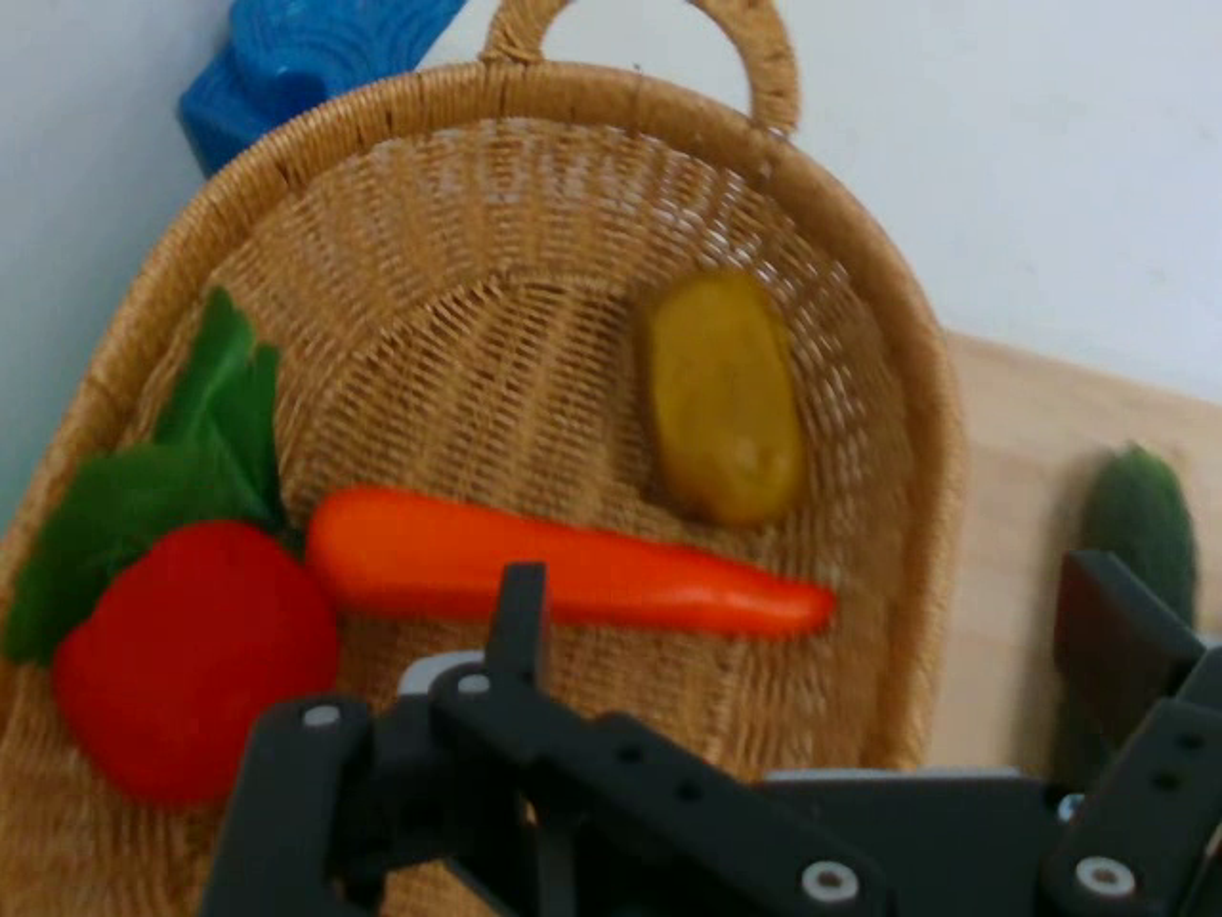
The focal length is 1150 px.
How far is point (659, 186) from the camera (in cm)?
43.1
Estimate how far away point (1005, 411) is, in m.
0.453
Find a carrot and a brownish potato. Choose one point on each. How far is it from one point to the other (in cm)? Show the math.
Carrot: pixel (573, 568), depth ≈ 38.1 cm
Brownish potato: pixel (722, 398), depth ≈ 38.4 cm
Gap across the image ≈ 7.5 cm
Depth gap = 38.4 − 38.1 = 0.3 cm
Total distance = √(gap across the image² + depth gap²) = √(7.5² + 0.3²) = 7.5 cm
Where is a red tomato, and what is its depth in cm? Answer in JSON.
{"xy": [184, 660], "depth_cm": 32.8}
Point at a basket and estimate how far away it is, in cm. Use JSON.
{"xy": [478, 213], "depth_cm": 44.2}
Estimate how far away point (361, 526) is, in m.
0.371
